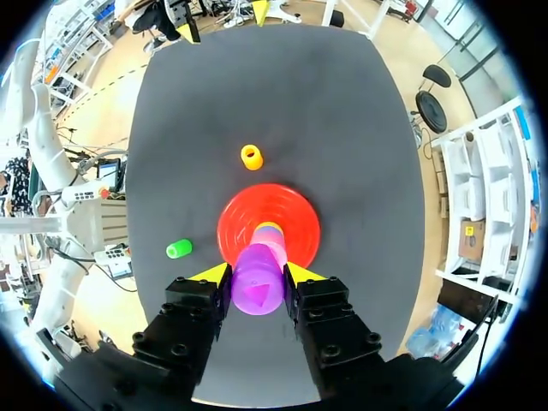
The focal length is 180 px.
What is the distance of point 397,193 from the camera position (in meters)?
0.288

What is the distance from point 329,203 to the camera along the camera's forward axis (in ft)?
0.979

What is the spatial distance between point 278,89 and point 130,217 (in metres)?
0.419

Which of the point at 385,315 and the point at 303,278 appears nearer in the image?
the point at 303,278

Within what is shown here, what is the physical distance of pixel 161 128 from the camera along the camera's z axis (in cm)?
32.9

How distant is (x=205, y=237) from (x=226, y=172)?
4.82 inches

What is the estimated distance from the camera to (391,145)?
292 millimetres

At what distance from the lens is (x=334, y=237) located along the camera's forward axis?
29.5 centimetres

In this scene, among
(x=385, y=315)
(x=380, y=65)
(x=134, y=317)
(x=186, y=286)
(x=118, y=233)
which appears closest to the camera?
(x=186, y=286)

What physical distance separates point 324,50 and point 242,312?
0.614 metres

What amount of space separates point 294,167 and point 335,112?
0.144m

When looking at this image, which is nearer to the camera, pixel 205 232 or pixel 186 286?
pixel 186 286

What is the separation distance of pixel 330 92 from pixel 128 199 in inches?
19.62

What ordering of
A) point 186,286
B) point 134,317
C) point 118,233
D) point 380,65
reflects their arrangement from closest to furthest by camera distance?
point 186,286
point 380,65
point 118,233
point 134,317

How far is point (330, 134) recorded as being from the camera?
0.303 meters

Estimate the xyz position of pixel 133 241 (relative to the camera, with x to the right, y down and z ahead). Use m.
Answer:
(-0.293, 0.094, 0.322)

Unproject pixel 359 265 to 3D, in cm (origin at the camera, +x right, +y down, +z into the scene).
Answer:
(17.8, 12.3, 28.8)

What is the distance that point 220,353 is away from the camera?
0.967 feet

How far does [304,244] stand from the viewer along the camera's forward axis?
278mm

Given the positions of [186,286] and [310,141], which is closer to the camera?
[186,286]

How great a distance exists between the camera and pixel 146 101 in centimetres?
33.7

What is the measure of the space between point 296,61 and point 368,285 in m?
0.500

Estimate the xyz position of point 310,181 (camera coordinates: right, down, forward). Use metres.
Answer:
(0.080, -0.033, 0.302)
